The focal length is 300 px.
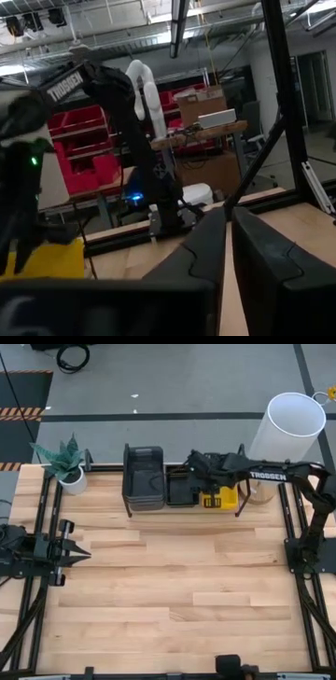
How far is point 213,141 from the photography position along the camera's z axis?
2676mm

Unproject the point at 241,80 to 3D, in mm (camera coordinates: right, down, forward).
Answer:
(1121, -1330, 4509)

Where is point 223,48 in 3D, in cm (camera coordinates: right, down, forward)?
(85.6, -183.4, 455.7)

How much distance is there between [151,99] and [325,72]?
3546 millimetres

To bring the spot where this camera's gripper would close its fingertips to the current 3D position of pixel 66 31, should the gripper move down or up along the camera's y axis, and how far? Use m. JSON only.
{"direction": "up", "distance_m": 1.742}

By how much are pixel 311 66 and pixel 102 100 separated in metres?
4.728

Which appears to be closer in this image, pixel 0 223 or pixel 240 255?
pixel 240 255

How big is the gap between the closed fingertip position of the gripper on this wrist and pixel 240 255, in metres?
0.020

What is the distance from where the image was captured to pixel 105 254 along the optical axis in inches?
31.10

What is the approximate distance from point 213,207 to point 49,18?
3866mm

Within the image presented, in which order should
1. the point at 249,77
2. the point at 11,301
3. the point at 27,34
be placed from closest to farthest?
the point at 11,301 → the point at 27,34 → the point at 249,77

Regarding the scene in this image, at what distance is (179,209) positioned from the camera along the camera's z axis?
806 millimetres

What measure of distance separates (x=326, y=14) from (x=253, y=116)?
2.520 metres

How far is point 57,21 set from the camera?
3802 mm

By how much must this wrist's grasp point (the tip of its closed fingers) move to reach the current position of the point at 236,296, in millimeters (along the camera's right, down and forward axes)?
(87, 188, 369)

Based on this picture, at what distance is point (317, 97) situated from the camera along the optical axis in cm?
449.7

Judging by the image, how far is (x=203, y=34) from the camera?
4.550 metres

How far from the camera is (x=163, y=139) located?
2.230m

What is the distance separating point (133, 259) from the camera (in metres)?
0.715

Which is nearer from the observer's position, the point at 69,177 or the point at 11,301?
the point at 11,301

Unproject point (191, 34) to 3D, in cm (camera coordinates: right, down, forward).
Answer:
(36.8, -201.8, 454.9)

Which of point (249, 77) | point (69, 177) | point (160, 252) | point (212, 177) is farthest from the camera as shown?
point (249, 77)

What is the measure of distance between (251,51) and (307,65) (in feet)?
2.994

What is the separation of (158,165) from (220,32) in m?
4.412

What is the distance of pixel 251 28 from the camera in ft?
14.896

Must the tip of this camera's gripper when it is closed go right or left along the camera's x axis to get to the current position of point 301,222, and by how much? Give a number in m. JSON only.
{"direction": "right", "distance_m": 0.282}
